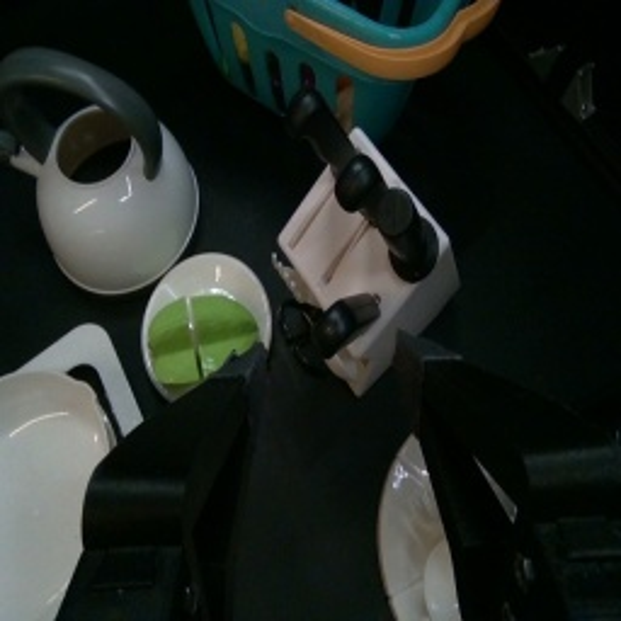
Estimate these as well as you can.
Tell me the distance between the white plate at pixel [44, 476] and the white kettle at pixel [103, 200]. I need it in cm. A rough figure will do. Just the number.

14

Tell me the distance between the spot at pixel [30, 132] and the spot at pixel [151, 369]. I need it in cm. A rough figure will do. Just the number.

14

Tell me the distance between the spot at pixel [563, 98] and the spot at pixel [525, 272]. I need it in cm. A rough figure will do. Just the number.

15

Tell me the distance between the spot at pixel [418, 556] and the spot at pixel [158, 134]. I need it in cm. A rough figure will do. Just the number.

27

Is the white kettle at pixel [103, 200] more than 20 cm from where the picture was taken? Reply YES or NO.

YES

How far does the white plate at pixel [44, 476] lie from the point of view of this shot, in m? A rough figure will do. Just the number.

0.22

